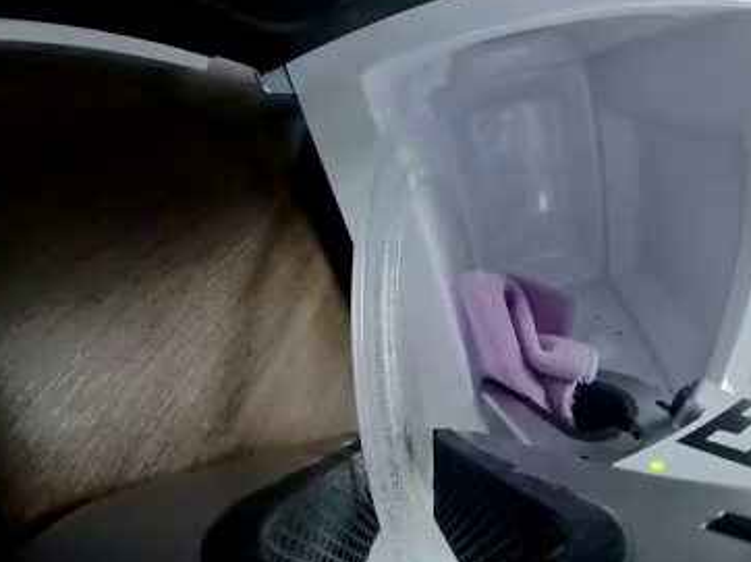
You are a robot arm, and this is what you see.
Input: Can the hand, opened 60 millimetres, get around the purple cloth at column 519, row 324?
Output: No
